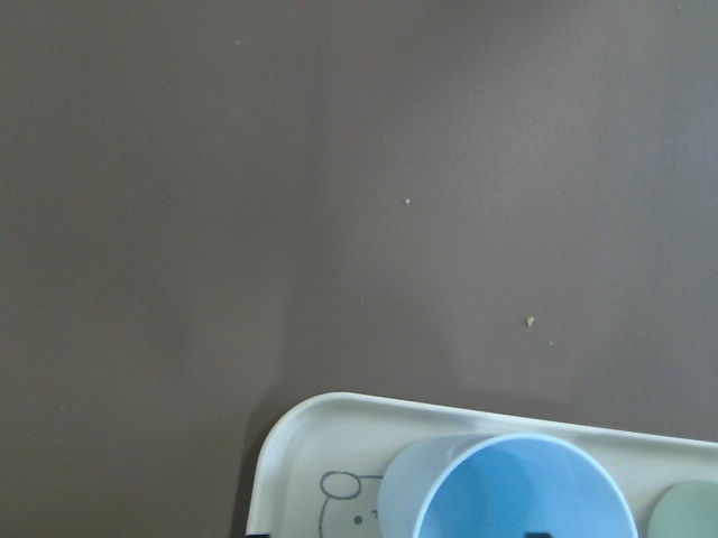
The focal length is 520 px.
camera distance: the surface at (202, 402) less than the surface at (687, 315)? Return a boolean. True
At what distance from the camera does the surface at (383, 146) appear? About 25.0 centimeters.
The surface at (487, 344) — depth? About 25.2 centimeters.
